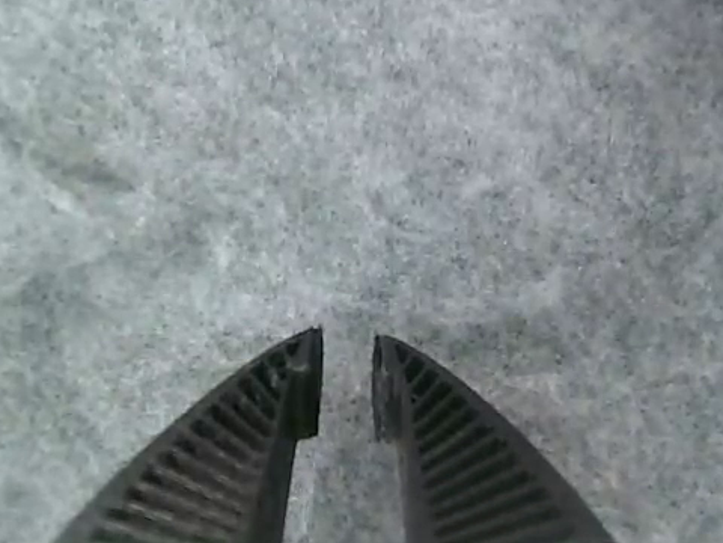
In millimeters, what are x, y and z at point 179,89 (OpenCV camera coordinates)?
(-39, -39, 146)

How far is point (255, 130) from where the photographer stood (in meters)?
0.147

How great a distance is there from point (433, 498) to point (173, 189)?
0.088 meters

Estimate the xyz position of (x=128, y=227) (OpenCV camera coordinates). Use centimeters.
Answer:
(-4.8, -0.9, 14.5)

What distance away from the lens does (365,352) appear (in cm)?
14.5

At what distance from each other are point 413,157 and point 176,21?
5.8 centimetres

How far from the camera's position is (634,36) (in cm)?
14.8

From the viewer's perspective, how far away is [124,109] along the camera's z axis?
0.146 metres

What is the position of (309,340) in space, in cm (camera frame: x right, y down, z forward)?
(-1.0, 1.3, 12.7)

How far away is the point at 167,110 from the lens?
0.479 ft

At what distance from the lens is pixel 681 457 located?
0.481 feet

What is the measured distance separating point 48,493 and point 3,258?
0.158ft

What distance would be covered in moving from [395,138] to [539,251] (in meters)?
0.040

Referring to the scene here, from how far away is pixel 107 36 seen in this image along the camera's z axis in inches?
5.75

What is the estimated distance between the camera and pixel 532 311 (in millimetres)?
145

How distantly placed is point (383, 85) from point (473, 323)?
0.055 meters

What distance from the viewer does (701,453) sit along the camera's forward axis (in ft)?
0.482

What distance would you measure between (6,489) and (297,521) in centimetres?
5.8
